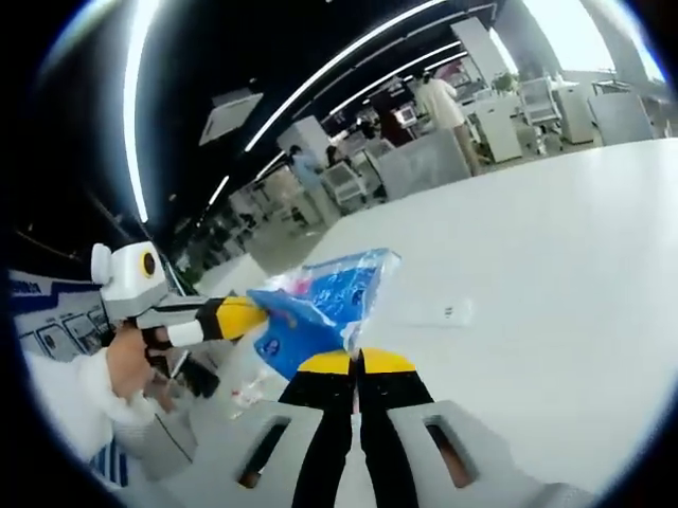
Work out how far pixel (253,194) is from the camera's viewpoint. Close to 487 cm.
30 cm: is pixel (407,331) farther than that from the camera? Yes
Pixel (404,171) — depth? Its depth is about 105 cm.
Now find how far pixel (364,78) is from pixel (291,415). Around 596 cm.
